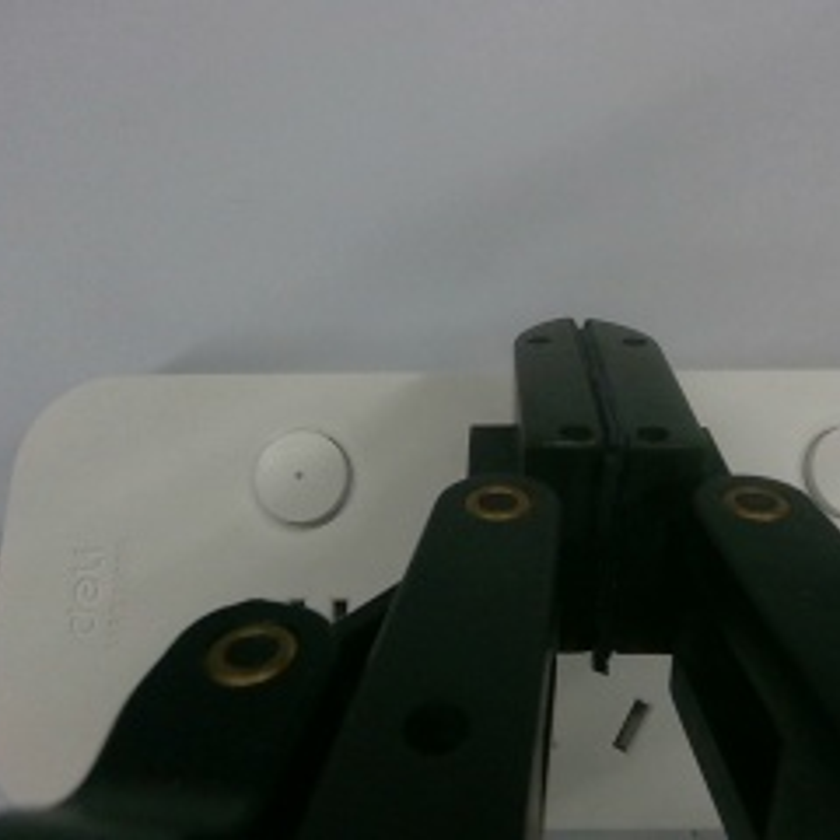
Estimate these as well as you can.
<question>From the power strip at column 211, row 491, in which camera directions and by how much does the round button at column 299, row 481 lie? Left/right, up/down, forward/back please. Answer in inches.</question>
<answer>0.5 inches to the right, 0.1 inches up, 0.0 inches back</answer>
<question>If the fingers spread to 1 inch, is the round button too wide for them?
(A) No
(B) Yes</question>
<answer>(A) No</answer>
